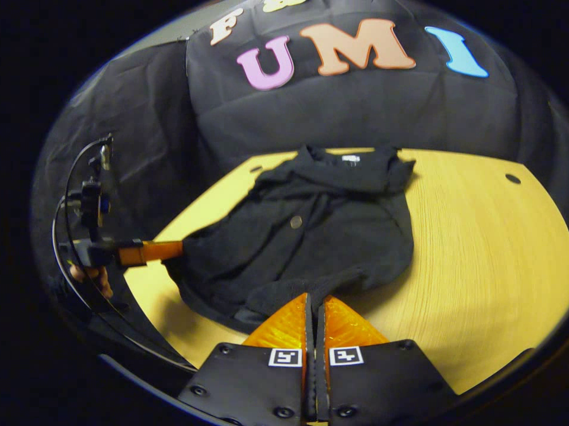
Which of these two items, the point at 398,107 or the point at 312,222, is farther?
the point at 398,107

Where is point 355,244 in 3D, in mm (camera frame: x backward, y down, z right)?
(-289, 54, 111)

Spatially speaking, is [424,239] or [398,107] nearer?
[424,239]

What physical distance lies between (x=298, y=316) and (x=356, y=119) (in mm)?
781

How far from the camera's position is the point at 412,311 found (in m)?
0.171

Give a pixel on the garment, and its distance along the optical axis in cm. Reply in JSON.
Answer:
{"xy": [314, 236], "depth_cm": 33.1}

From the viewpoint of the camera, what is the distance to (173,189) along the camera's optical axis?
98.8 cm

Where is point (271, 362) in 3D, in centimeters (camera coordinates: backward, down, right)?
(-5.7, 6.8, -0.8)

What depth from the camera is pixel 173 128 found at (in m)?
0.841

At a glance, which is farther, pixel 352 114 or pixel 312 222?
pixel 352 114

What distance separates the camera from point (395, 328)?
163 millimetres

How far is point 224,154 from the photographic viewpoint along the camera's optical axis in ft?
3.184

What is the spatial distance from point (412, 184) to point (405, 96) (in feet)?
1.456

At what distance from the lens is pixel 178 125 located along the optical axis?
849mm

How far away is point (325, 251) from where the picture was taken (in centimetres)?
30.0

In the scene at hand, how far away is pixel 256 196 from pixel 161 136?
805 millimetres

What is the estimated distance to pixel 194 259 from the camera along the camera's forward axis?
0.309 meters

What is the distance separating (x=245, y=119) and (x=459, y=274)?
0.942 m
